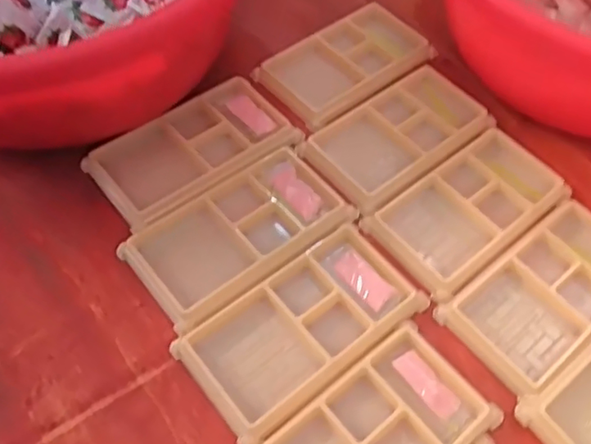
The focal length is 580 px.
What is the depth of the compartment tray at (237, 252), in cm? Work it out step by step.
Edges: (150, 291), (321, 177)
Physical size ≈ 13.3 cm
Size in pixels = √((321 − 150)² + (291 − 177)²) = 206 px
Depth = focal length × physical size ÷ size in pixels = 580 × 13.3 ÷ 206 = 37.4 cm
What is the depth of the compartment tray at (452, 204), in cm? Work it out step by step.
Edges: (401, 264), (531, 154)
Physical size ≈ 12.1 cm
Size in pixels = √((531 − 401)² + (264 − 154)²) = 170 px
Depth = focal length × physical size ÷ size in pixels = 580 × 12.1 ÷ 170 = 41.3 cm
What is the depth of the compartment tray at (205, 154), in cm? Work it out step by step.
Edges: (106, 196), (271, 105)
Physical size ≈ 13.3 cm
Size in pixels = √((271 − 106)² + (196 − 105)²) = 188 px
Depth = focal length × physical size ÷ size in pixels = 580 × 13.3 ÷ 188 = 41.0 cm
